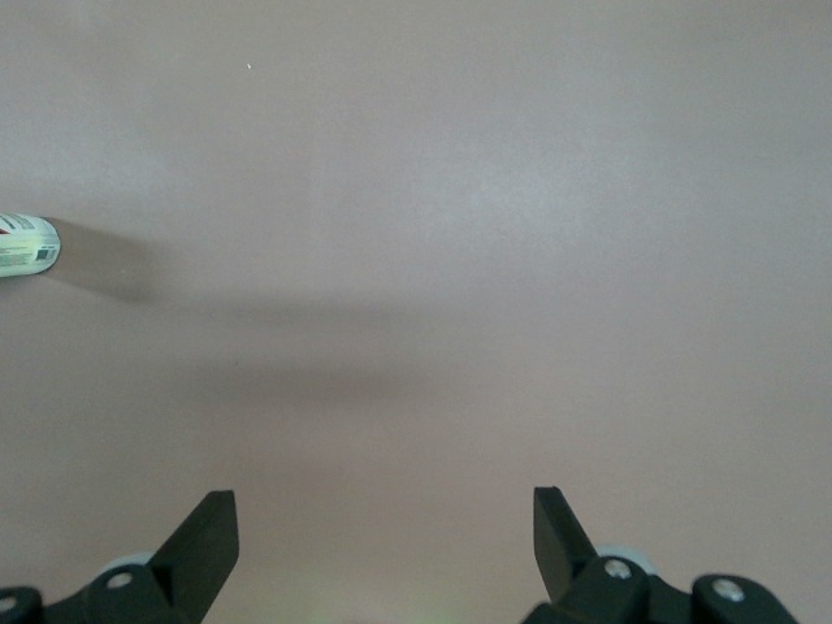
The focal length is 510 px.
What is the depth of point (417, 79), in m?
0.591
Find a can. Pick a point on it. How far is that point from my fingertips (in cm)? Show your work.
Where the fingertips would meet: at (385, 497), depth ~ 16.4 cm
Can: at (30, 243), depth ~ 57.6 cm
Ahead = object depth - fingertip depth = 57.6 - 16.4 = 41.2 cm
Right of the fingertips ~ -43.8 cm
Down from the fingertips ~ -14.1 cm
Straight-line distance = sqrt(ahead**2 + right**2 + down**2) = sqrt(41.2**2 + (-43.8)**2 + (-14.1)**2) = 61.8 cm
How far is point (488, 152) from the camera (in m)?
0.602
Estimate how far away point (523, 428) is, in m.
0.653
